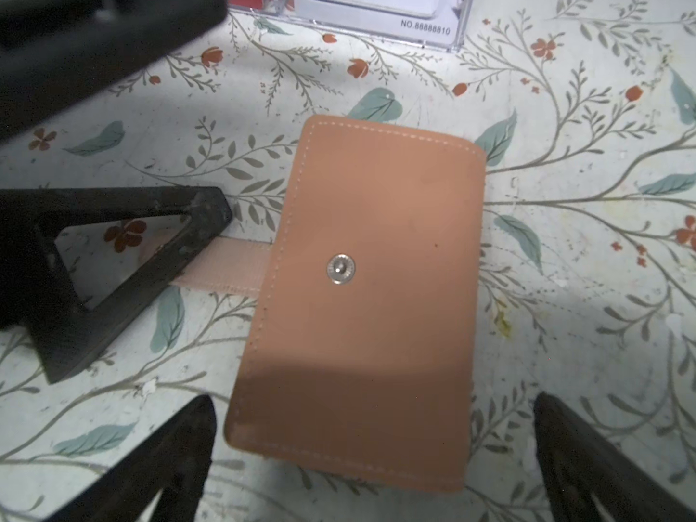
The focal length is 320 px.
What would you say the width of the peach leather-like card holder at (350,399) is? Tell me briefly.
Somewhere near 6.9 cm.
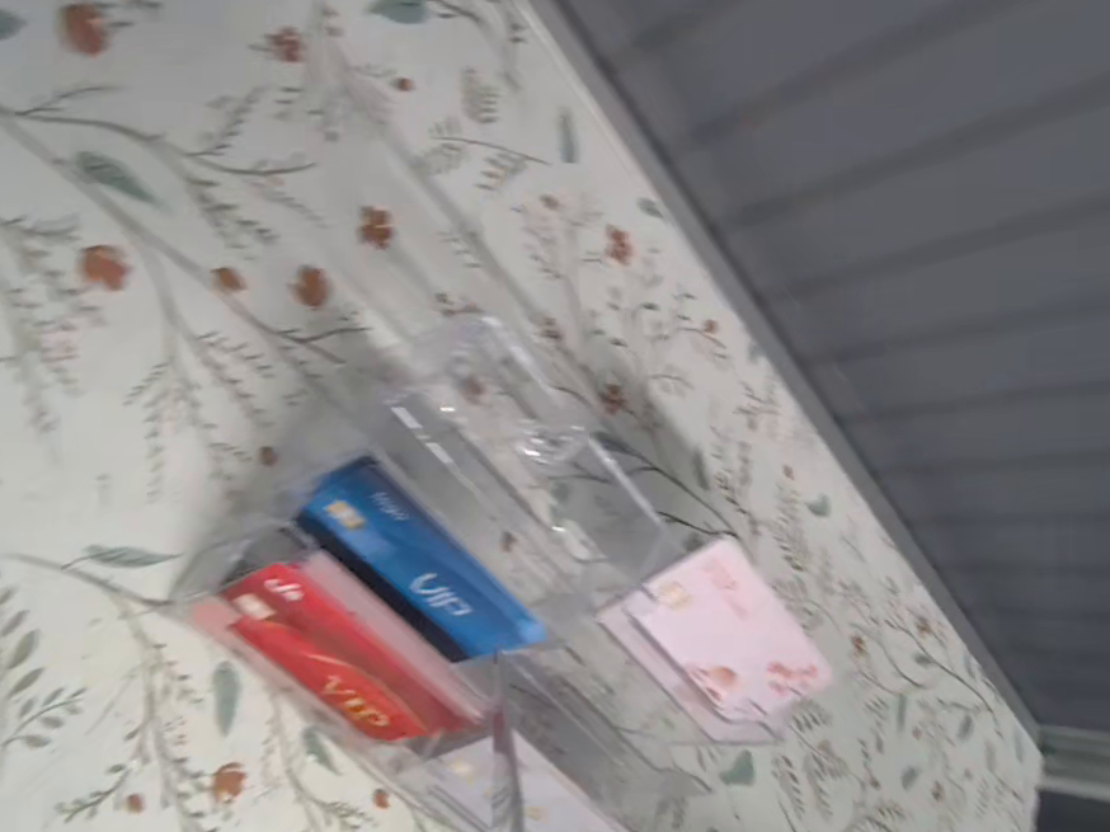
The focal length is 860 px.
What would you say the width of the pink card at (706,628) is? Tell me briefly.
Somewhere near 5.3 cm.
